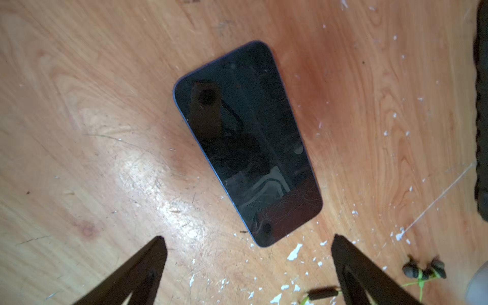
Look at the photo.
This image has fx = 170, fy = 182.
What is the separation between the fingertips and the phone seen at column 231, row 100? In m, please. A rough figure will do. Leave out the unit.
=> 0.09
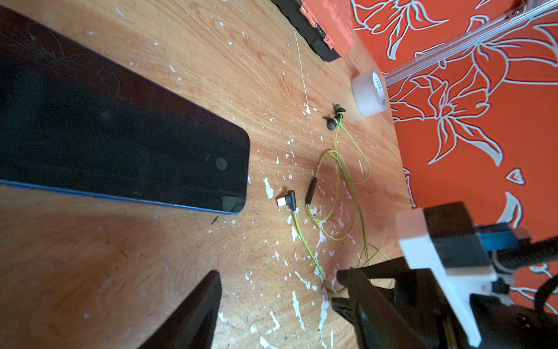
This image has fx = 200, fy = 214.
What is the separation between the fingertips and the phone seen at column 99, row 135? In m, please. A rough figure will do. Leave out the unit.
=> 0.12
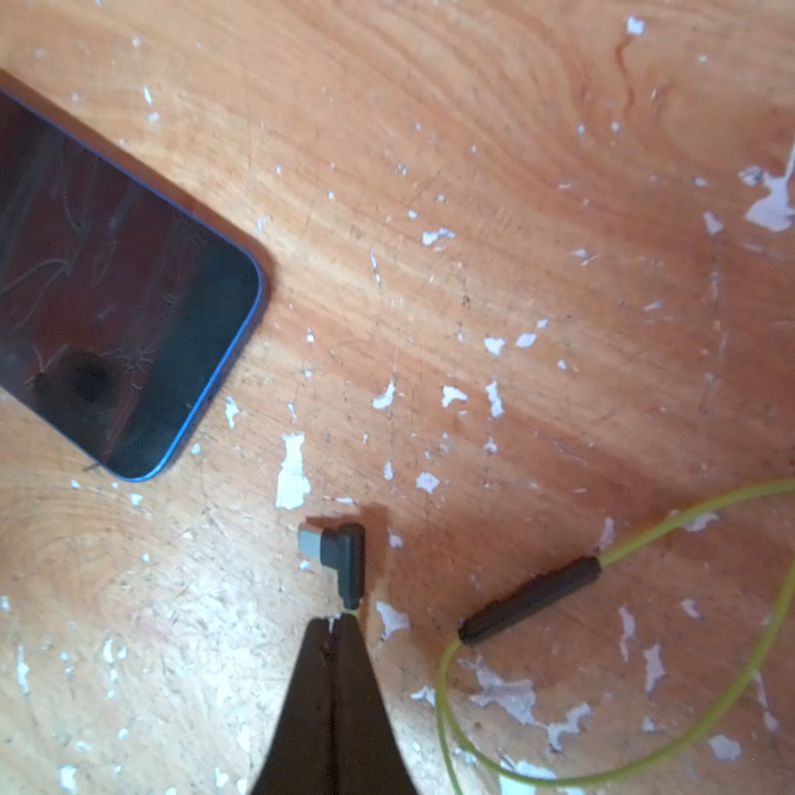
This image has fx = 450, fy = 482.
What is the separation between the fingertips and the phone seen at column 66, row 277? In m, please. A rough figure will do. Leave out the unit.
=> 0.12
